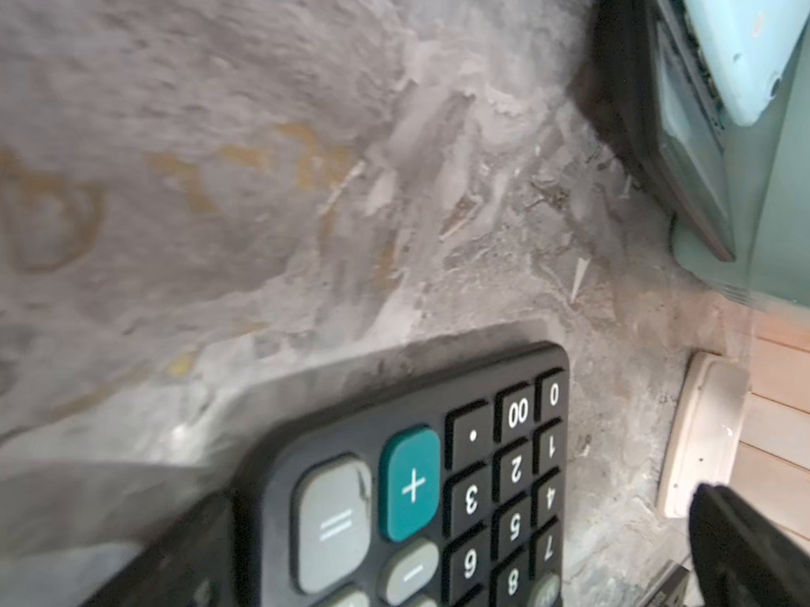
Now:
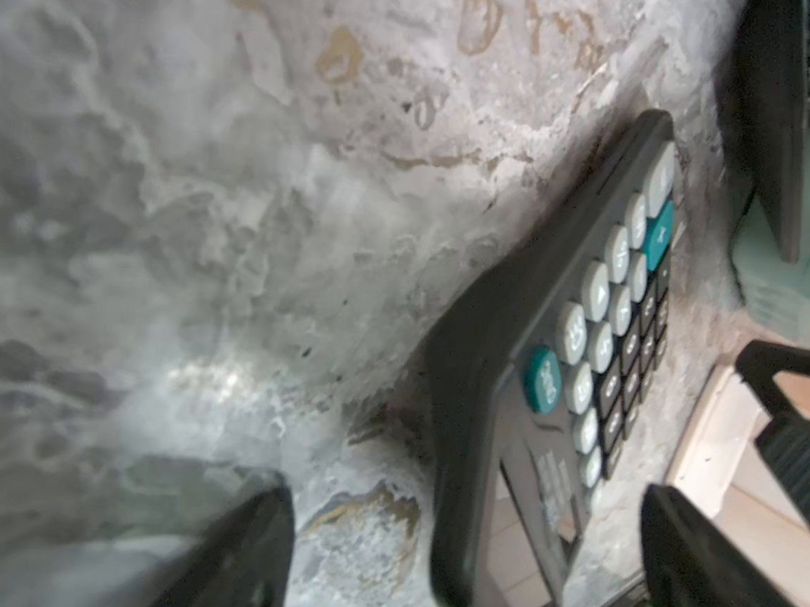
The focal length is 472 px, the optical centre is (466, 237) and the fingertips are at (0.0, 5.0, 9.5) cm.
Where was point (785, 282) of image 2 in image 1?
[731, 276]
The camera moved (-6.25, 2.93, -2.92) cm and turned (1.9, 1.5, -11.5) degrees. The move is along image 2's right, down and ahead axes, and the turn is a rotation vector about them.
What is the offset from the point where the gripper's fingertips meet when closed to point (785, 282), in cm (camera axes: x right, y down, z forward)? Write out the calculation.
Same point in image 1: (731, 276)
Lens distortion: small
With the camera's turn undone = (731, 276) rotated by (-1.9, -1.5, 11.5) degrees = (702, 342)
Shift in x = 702 - 785 = -83 px
Pixels from centre = 702 - 466 = 236 px
Depth = (focal length * move right - pixels from centre * move ahead) / shift = (472 * (-6.25) - 236 * (-2.92)) / (-83) = (-2950 - (-689.12)) / (-83) = -2260.88 / (-83) = 27.2 cm
Right of the camera: about 18.5 cm
Down from the camera: about 2.4 cm
Offset = (right, down, depth) - fingertips = (18.5, 2.4, 27.2) - (0.0, 5.0, 9.5) = (18.5, -2.6, 17.7) cm
If I closed now, would that point be between the fingertips? no
